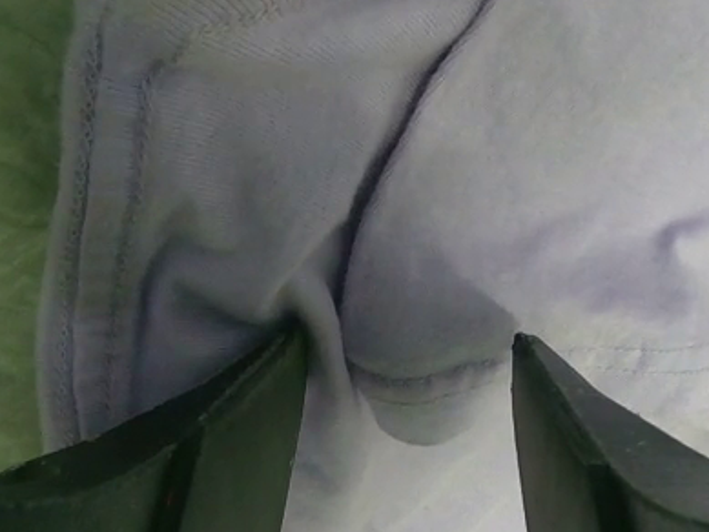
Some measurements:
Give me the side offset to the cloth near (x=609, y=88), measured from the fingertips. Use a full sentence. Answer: The left/right displacement of the cloth near (x=609, y=88) relative to the tool tip is 1.6 in right.
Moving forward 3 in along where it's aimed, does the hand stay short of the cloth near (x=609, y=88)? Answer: No
